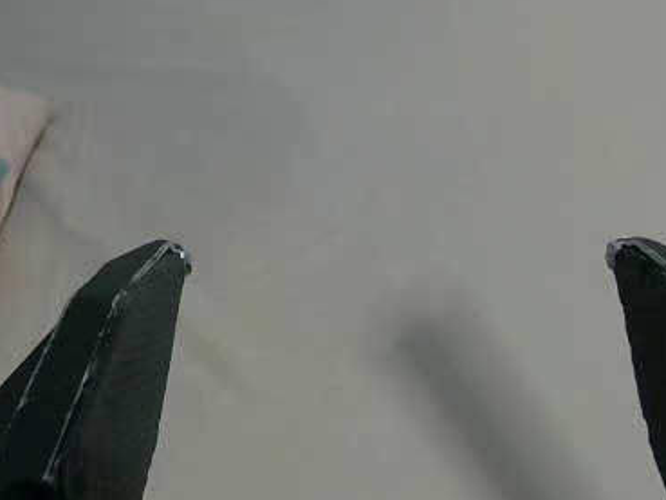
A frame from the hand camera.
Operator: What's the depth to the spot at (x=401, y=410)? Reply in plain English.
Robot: Close to 48.2cm.
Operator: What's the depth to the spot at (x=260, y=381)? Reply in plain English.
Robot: Close to 50.5cm.
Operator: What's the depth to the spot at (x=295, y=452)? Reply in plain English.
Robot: Close to 47.0cm.
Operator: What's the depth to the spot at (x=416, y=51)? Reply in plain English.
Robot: Close to 76.7cm.
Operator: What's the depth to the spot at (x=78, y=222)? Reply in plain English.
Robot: Close to 62.7cm.
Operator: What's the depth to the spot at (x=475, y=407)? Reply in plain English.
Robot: Close to 48.1cm.
